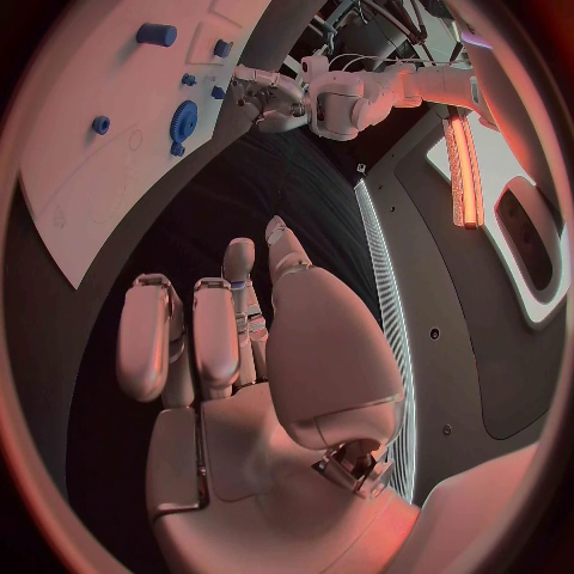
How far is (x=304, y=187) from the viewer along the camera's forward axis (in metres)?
1.36

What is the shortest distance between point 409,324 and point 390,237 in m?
0.94

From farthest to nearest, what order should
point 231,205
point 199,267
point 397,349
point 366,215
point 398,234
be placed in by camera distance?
point 366,215, point 398,234, point 397,349, point 231,205, point 199,267

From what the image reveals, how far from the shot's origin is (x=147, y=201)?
0.22 metres

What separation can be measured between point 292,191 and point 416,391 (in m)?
1.56

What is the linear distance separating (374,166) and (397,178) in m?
0.80

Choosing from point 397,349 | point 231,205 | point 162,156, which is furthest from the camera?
point 397,349

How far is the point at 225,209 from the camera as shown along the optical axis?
28.72 inches

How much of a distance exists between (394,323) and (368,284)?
0.38m

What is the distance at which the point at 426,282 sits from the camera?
1110 mm

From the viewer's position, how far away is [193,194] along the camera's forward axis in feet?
2.10

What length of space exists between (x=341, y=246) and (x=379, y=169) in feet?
6.91

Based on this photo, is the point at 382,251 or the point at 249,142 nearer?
the point at 249,142

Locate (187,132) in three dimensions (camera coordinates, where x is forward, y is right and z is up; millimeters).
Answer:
(187, -153, 200)

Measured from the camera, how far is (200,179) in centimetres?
69.2

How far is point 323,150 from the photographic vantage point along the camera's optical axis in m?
2.50

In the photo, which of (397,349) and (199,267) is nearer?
(199,267)

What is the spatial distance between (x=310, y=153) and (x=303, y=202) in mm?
1240

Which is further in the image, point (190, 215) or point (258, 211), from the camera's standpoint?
point (258, 211)

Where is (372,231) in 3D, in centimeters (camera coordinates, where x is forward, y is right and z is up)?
(193.0, 121.9, 59.8)

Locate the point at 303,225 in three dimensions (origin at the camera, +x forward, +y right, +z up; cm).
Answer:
(107.9, 14.5, 33.9)

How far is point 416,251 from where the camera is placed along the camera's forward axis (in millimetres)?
1289

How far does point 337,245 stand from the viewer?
1.30 metres
